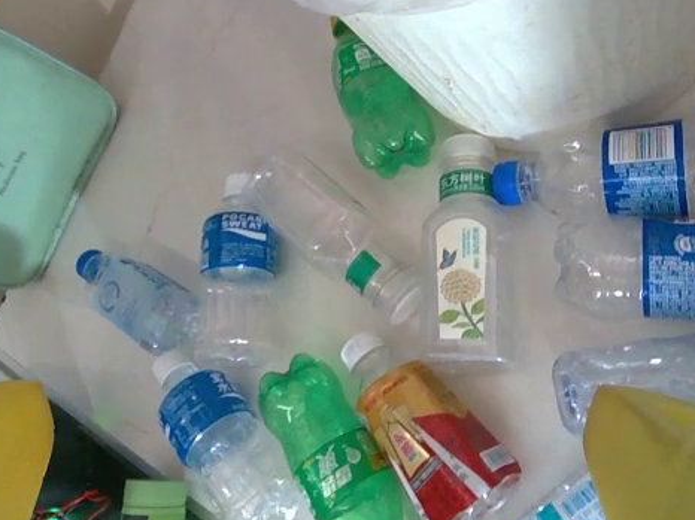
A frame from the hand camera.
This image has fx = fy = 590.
Hooking the red-labelled bottle at pixel (457, 474) and towing it rightward across the picture would take it which way, toward the centre or away from the centre?
Away from the centre
If a robot used the green bottle at pixel (345, 474)'s position as its estimate of where the red-labelled bottle at pixel (457, 474) is, which way would that estimate be off in the image, right or left?
Left
